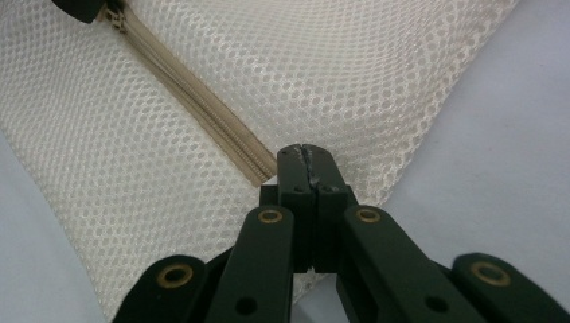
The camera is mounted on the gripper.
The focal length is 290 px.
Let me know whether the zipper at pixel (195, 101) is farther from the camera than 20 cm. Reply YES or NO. NO
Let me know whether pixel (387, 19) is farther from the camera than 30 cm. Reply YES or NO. NO
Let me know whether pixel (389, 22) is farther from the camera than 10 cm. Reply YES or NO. YES
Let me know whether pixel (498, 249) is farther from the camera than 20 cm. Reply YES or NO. NO
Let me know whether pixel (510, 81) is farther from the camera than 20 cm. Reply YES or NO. NO
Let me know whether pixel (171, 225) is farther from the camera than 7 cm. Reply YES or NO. YES
